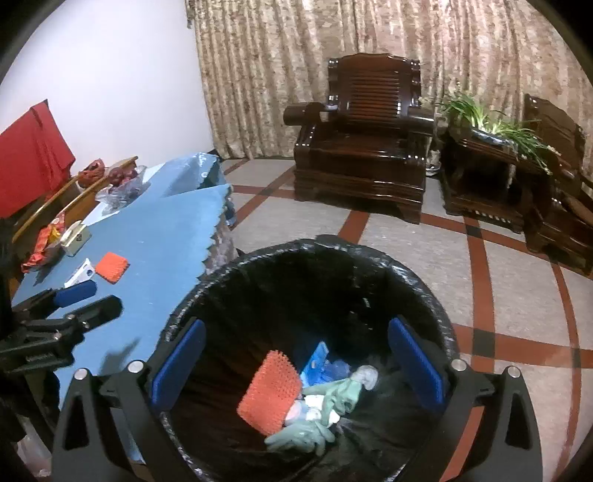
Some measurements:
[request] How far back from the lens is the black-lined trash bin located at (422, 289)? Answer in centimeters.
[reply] around 24.1 centimeters
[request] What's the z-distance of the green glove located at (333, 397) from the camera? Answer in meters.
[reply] around 0.347 meters
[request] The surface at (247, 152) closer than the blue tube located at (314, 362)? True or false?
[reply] false
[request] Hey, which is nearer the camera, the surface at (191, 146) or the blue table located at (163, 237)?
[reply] the blue table located at (163, 237)
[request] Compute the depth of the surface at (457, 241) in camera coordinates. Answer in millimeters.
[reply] around 1011 millimeters
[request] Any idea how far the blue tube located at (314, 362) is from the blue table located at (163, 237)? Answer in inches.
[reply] around 16.5 inches
